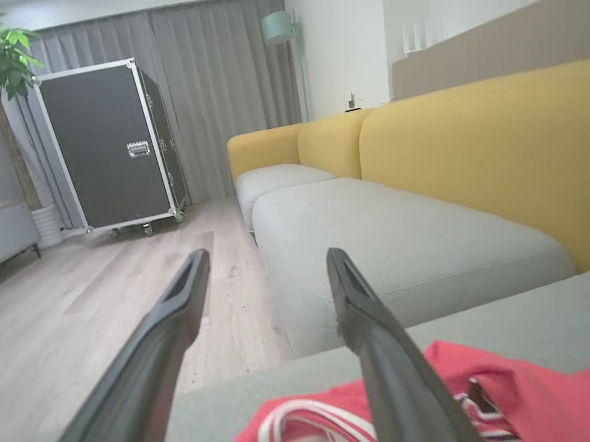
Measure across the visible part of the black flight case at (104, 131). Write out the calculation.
True size ≈ 116.7 cm
Opposite edges: (87, 67), (131, 226)
Size in the image = √((131 − 87)² + (226 − 67)²) = 165 px
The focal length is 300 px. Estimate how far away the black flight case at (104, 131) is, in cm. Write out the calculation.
Depth = focal length × true size ÷ size in the image = 300 × 116.7 ÷ 165 = 212.2 cm
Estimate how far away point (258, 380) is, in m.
0.354
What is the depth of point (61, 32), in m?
2.883
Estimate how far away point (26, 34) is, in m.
2.408
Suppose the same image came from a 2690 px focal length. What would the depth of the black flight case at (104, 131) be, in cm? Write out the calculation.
Depth = focal length × true size ÷ size in the image = 2690 × 116.7 ÷ 165 = 1902.6 cm
